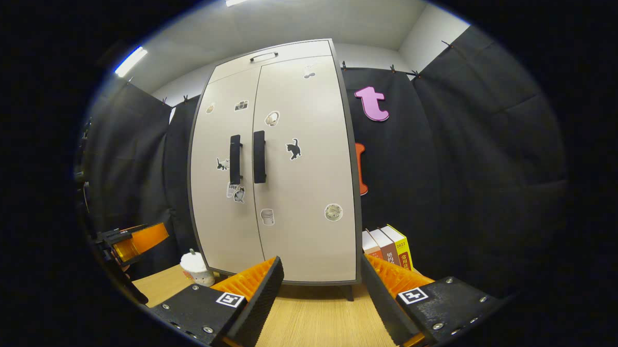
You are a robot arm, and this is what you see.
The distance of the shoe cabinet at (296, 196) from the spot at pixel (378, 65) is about 57 inches.
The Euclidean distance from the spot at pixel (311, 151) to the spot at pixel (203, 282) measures 26 inches.
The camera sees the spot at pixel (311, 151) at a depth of 16 inches.
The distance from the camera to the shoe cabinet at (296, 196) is 15 inches.
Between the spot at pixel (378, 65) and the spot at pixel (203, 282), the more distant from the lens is the spot at pixel (378, 65).
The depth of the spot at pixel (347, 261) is 14 inches.
